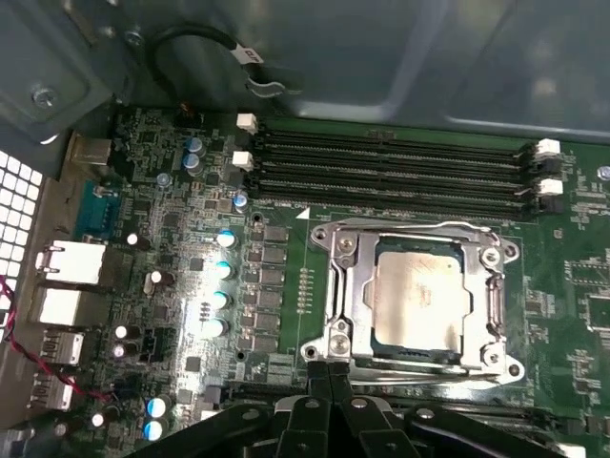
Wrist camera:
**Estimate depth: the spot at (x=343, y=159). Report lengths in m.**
It's about 0.19 meters away.

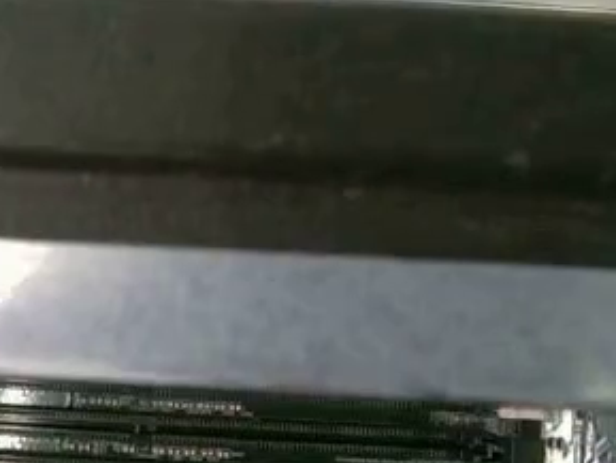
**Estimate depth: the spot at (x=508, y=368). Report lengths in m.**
It's about 0.04 meters away.

